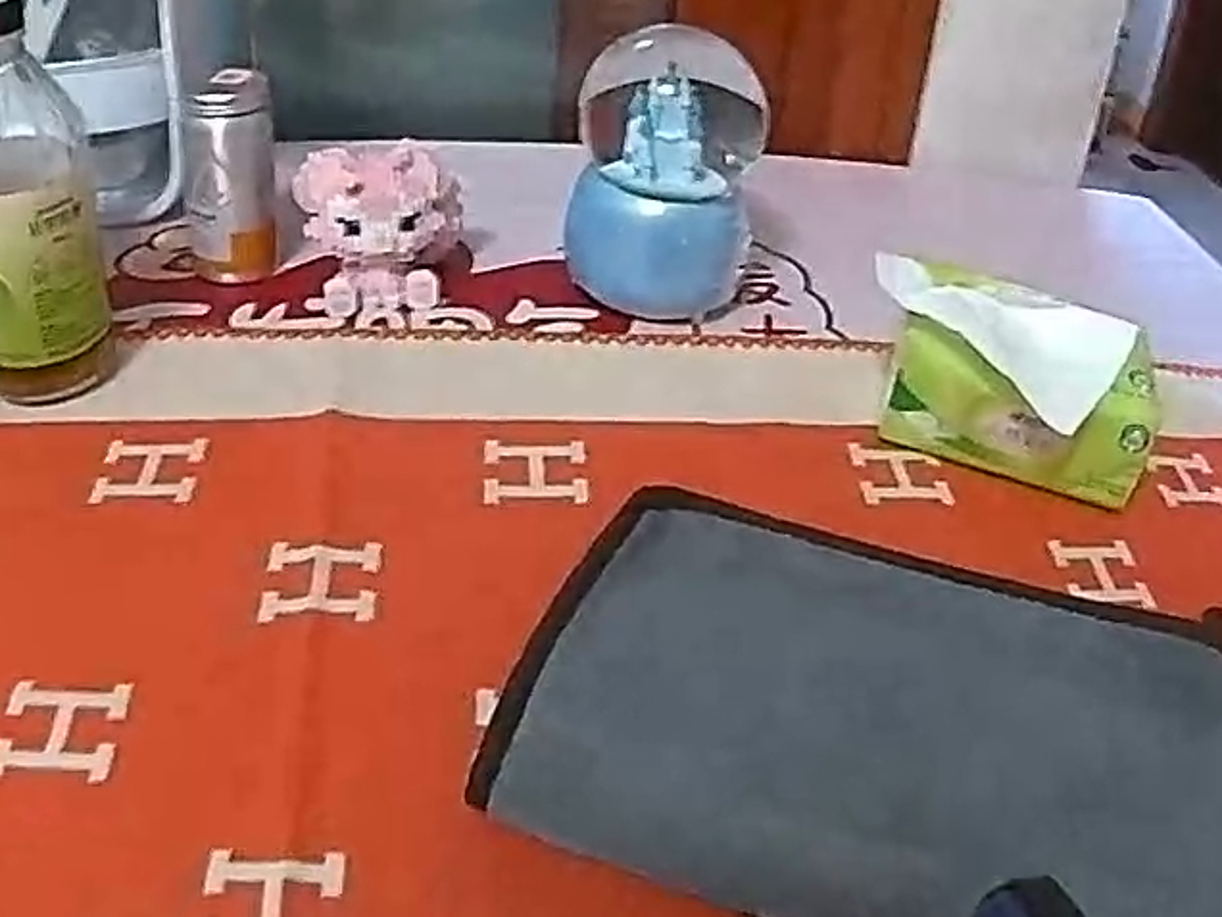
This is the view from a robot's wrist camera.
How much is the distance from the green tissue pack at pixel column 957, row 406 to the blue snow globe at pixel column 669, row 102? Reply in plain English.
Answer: The direct distance between the green tissue pack at pixel column 957, row 406 and the blue snow globe at pixel column 669, row 102 works out to 21.2 cm.
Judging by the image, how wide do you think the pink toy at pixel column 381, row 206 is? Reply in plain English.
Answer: The pink toy at pixel column 381, row 206 is approximately 8.3 cm in width.
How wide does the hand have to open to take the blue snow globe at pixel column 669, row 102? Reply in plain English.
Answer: For the blue snow globe at pixel column 669, row 102, the width is 8.1 cm.
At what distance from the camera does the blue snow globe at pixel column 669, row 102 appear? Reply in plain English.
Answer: The scene depth at the blue snow globe at pixel column 669, row 102 is 57.0 cm.
